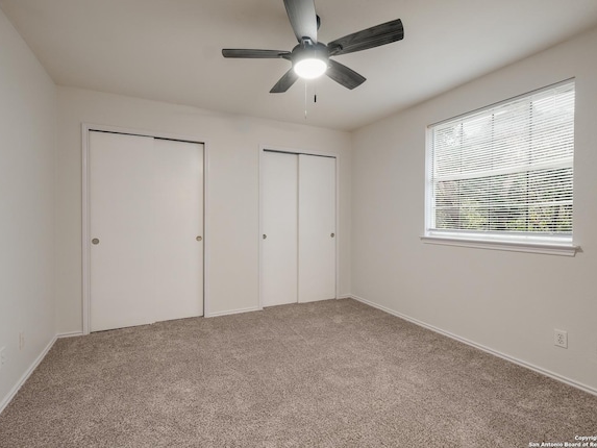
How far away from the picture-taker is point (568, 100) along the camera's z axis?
224 cm

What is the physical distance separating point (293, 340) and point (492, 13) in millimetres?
2916

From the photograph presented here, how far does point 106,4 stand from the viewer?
5.58ft

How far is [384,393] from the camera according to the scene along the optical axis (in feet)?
6.54

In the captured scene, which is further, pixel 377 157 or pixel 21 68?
pixel 377 157

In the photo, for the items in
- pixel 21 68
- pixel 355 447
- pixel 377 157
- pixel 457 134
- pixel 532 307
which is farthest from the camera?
pixel 377 157

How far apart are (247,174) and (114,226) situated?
1.60 metres

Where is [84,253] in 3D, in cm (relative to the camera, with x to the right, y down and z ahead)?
(-216, 30, 283)

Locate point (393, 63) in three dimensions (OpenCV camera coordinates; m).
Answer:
(0.77, -1.32, 2.42)

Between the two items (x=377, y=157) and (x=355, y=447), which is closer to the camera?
(x=355, y=447)

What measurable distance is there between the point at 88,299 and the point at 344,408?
2660 mm

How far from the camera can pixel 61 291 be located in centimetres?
275

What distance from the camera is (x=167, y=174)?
10.6 feet

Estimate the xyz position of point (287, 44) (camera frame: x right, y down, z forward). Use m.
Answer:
(-0.09, -1.34, 2.16)

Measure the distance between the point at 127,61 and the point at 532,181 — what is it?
3455mm

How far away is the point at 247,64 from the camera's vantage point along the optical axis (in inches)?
93.3

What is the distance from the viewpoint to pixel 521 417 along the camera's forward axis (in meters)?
1.79

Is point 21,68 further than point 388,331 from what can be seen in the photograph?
No

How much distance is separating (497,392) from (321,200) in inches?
112

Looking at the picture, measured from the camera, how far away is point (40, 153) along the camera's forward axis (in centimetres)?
233

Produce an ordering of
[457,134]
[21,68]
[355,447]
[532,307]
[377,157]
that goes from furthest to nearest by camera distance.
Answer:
[377,157], [457,134], [532,307], [21,68], [355,447]

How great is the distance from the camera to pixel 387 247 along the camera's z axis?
3788mm

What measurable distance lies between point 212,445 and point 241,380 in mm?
609
